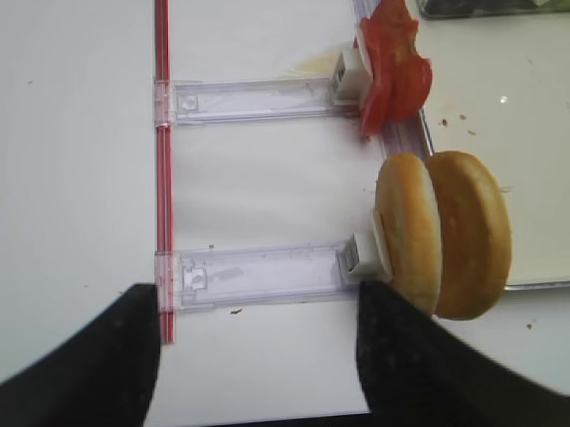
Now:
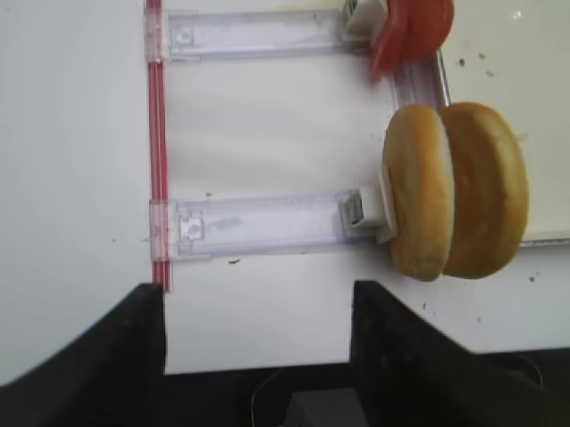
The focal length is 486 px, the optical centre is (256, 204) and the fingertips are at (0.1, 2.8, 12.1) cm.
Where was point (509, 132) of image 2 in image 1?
[488, 175]
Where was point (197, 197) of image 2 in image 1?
[200, 248]
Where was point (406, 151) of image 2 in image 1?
[393, 193]
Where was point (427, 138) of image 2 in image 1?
[411, 179]
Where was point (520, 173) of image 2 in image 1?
[501, 210]
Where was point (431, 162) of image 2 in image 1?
[416, 199]
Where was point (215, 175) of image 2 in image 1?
[217, 228]
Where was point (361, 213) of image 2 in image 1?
[357, 257]
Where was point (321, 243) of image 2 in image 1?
[321, 292]
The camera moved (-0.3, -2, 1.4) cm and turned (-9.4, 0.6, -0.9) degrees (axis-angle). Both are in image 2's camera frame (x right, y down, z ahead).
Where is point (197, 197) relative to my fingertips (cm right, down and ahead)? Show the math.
Same point in image 1: (200, 248)
Lens distortion: small
Corrected for the turn = (200, 248) rotated by (9.4, -0.6, 0.9) degrees = (195, 167)
Disparity in y = 167 − 197 = -30 px
Pixels from centre = 167 − 204 = -37 px
Depth = (focal length × move down − pixels from centre × move ahead) ÷ disparity = (486 × (-2) − (-37) × 1.4) ÷ (-30) = (-972 − (-51.8)) ÷ (-30) = -920.2 ÷ (-30) = 30.7 cm
Right of the camera = (x − centre x) × depth ÷ focal length = (197 − 256) × 30.7 ÷ 486 = -3.7 cm
Down from the camera = (y − centre y) × depth ÷ focal length = (197 − 204) × 30.7 ÷ 486 = -0.4 cm
From the fingertips = (right, down, depth) − fingertips = (-3.7, -0.4, 30.7) − (0.1, 2.8, 12.1) = (-3.8, -3.2, 18.6) cm
If I closed now, would that point be between the fingertips? no
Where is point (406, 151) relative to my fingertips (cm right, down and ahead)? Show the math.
Same point in image 1: (393, 193)
Lens distortion: small
Corrected for the turn = (393, 193) rotated by (9.4, -0.6, 0.9) degrees = (391, 115)
Disparity in y = 115 − 151 = -36 px
Pixels from centre = 115 − 204 = -89 px
Depth = (focal length × move down − pixels from centre × move ahead) ÷ disparity = (486 × (-2) − (-89) × 1.4) ÷ (-36) = (-972 − (-124.6)) ÷ (-36) = -847.4 ÷ (-36) = 23.5 cm
Right of the camera = (x − centre x) × depth ÷ focal length = (406 − 256) × 23.5 ÷ 486 = 7.3 cm
Down from the camera = (y − centre y) × depth ÷ focal length = (151 − 204) × 23.5 ÷ 486 = -2.6 cm
From the fingertips = (right, down, depth) − fingertips = (7.3, -2.6, 23.5) − (0.1, 2.8, 12.1) = (7.2, -5.4, 11.4) cm
If I closed now, would that point be between the fingertips? no
